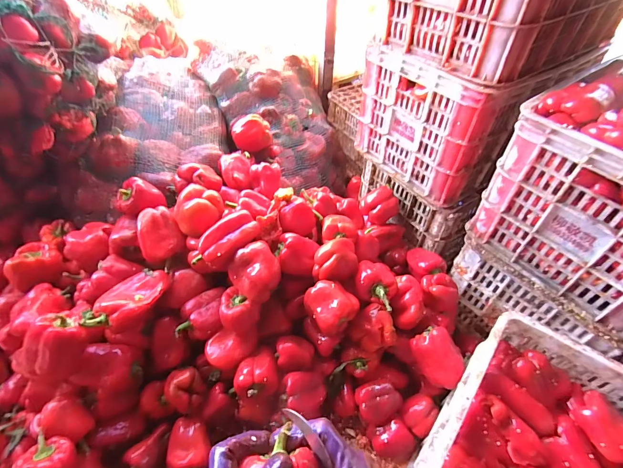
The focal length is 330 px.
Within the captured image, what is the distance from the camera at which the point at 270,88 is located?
3.443ft

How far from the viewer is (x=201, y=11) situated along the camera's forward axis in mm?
2089

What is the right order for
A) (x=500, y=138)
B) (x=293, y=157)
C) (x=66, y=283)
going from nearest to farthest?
(x=500, y=138), (x=66, y=283), (x=293, y=157)

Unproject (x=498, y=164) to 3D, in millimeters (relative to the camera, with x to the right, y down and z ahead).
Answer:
(351, -131, 622)

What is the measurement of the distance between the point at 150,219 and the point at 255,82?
56.8cm

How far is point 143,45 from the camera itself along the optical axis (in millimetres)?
1200

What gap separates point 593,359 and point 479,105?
48.8 cm

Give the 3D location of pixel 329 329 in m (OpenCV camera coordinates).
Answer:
(0.036, 0.189, 0.658)

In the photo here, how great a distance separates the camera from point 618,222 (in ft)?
1.656

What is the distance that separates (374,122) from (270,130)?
1.043 ft

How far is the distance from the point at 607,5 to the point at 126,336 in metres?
1.129

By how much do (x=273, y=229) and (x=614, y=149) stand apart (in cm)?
59.2

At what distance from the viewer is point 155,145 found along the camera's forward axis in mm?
879

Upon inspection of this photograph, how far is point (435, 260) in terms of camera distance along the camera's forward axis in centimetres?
84.0

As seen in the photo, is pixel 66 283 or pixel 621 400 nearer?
pixel 621 400

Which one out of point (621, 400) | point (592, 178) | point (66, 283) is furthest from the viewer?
point (66, 283)

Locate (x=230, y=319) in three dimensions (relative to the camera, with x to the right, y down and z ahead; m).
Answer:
(-0.158, 0.166, 0.643)

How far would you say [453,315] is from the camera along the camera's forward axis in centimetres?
76.4

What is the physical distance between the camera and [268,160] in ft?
3.228

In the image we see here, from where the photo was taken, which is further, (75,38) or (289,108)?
(289,108)

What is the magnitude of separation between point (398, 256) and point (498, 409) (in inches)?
17.55

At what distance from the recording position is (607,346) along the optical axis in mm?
601

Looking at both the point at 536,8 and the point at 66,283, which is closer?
the point at 536,8
